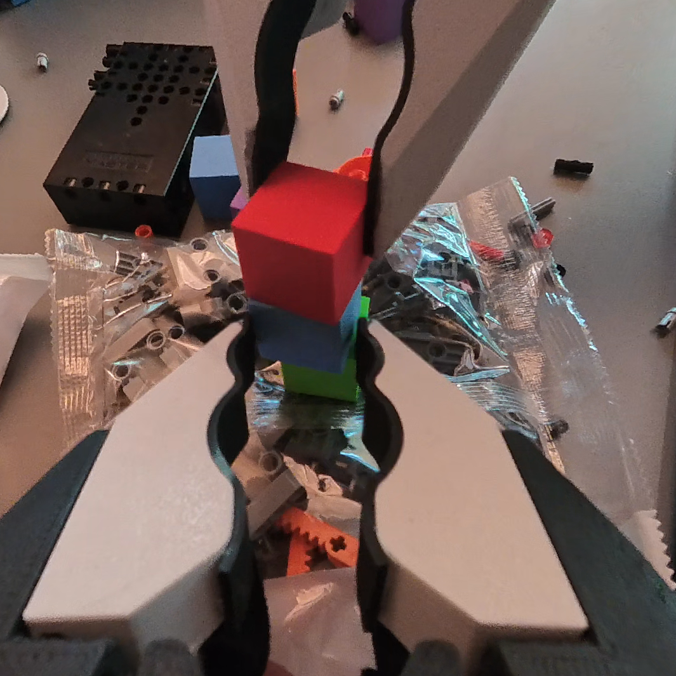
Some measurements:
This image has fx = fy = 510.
Q1. Roughly how far is the point at <204, 569> from the point at <477, 0> in the actual scene in inches?
A1. approximately 4.0 in

Q2. I'm trying to tell which is farther from the camera, the point at <106, 624> or the point at <607, 140>.
A2. the point at <607, 140>

Q3. Given the point at <477, 0> and the point at <240, 473>, return the one closer to the camera.
A3. the point at <477, 0>

